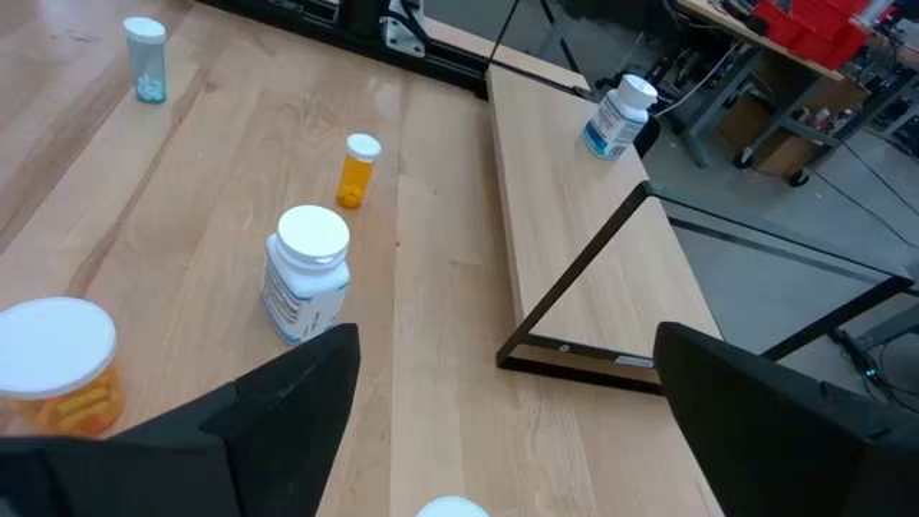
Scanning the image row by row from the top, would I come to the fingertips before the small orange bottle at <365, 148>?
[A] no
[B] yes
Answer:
A
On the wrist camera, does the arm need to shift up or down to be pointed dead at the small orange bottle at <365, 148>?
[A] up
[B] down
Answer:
A
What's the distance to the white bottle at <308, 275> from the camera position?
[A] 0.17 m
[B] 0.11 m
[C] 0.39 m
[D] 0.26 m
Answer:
D
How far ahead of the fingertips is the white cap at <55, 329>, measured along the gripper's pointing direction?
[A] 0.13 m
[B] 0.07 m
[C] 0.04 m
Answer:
B
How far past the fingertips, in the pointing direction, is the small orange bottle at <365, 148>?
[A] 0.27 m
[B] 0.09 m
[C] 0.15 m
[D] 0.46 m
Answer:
A
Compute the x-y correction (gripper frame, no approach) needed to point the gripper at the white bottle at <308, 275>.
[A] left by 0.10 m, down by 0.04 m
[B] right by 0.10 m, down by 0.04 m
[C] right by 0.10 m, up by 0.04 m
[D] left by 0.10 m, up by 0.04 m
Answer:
A
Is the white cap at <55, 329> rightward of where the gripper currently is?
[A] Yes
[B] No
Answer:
B
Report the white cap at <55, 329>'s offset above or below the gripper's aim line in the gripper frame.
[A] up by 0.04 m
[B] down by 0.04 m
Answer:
B
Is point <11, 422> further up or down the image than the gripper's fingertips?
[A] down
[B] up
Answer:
A
